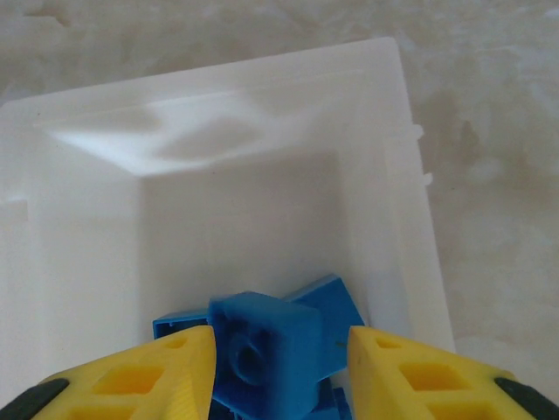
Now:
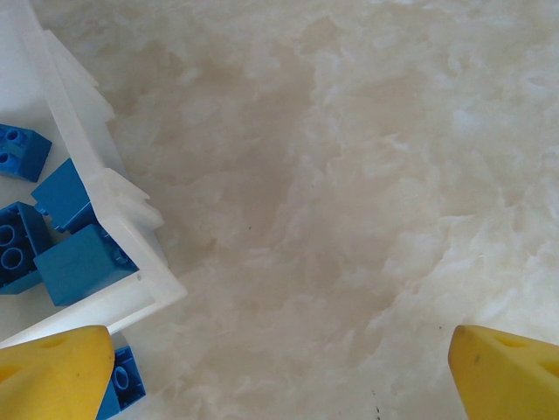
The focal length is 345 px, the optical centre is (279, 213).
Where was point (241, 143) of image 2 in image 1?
[537, 307]
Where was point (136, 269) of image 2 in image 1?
out of view
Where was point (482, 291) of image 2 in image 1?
out of view
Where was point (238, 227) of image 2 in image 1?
out of view
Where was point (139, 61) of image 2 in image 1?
[416, 119]
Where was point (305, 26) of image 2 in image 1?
out of view
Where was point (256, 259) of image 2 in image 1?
out of view
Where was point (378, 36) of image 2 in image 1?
out of view
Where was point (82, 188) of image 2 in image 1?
[336, 347]
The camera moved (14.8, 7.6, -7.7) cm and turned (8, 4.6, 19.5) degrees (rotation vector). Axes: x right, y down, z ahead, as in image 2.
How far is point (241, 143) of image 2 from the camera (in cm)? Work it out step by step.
In image 1: (537, 307)
Lens distortion: small
Without the rotation = (537, 307) rotated by (-8, -4.6, -19.5) degrees = (527, 266)
Disparity in x = 527 - 241 = 286 px
Pixels from centre = 527 - 279 = 248 px
Depth = (focal length · move right - pixels from centre · move ahead) / disparity = (345 · 14.8 - 248 · (-7.7)) / 286 = (5106 - (-1909.6)) / 286 = 7015.6 / 286 = 24.5 cm
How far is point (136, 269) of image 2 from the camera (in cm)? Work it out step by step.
In image 1: out of view, so can't triangulate
Estimated depth ≈ 21.2 cm
